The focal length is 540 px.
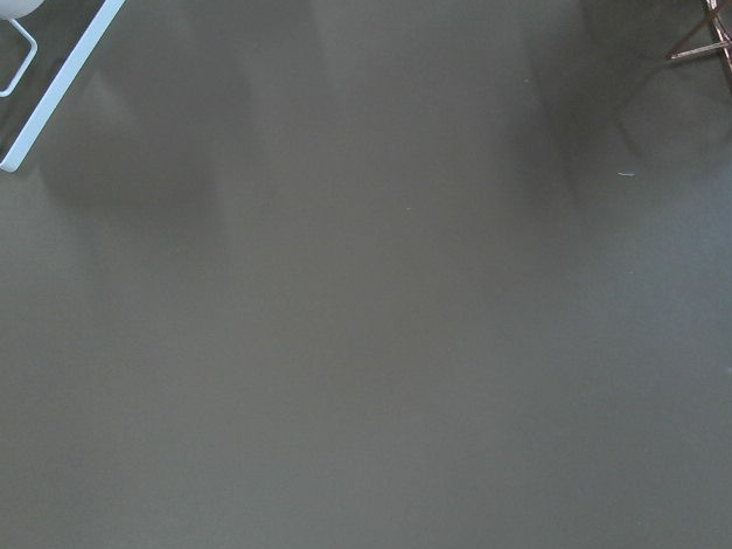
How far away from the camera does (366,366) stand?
1.158ft

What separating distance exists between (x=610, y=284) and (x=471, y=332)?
0.096m

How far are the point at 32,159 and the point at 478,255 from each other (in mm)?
310

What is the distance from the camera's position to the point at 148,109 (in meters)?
0.372

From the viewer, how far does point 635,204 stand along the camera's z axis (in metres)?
0.358

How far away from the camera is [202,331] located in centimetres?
35.8

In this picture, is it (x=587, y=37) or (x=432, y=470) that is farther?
(x=587, y=37)

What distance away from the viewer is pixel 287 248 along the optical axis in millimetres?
361

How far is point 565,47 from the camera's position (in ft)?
1.208

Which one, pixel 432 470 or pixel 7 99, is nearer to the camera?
pixel 432 470

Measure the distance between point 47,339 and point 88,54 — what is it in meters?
0.197

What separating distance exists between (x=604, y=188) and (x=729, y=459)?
18.9cm

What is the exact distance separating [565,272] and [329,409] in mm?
177

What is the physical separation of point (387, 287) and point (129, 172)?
0.629 feet

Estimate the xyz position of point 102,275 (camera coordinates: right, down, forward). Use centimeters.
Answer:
(-17.6, 0.0, 36.3)

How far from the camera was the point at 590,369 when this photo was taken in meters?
0.349

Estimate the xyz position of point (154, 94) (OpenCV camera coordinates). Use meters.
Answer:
(-0.145, -0.124, 0.373)

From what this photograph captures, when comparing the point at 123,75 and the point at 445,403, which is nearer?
the point at 445,403

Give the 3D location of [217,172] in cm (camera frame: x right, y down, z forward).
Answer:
(-10.0, -6.9, 36.7)

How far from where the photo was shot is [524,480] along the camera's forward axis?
0.344 m

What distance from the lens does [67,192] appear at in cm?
36.8
